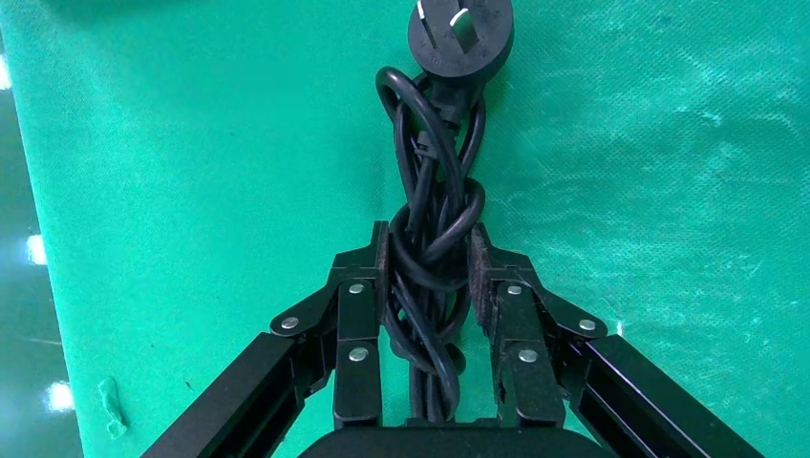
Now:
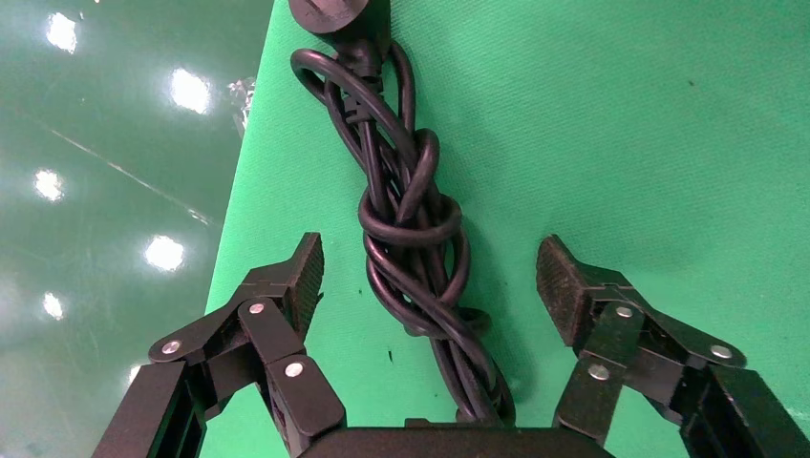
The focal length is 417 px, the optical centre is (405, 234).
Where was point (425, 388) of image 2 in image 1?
hidden
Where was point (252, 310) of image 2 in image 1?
on the gripper
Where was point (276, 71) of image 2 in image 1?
[44, 219]
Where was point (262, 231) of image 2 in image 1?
[81, 332]
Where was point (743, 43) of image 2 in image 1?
[235, 100]
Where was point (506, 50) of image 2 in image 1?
[144, 152]
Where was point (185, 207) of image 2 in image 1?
[34, 340]
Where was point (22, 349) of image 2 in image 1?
out of view
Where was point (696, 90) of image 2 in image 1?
[231, 133]
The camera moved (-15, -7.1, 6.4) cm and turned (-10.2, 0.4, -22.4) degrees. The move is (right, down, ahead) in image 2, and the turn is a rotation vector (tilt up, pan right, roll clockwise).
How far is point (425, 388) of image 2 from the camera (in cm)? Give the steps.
Match in image 1: hidden, so can't triangulate
Depth: about 19.9 cm
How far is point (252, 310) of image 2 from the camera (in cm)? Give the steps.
Match in image 1: it moves with the camera, so can't triangulate
Depth: about 11.3 cm
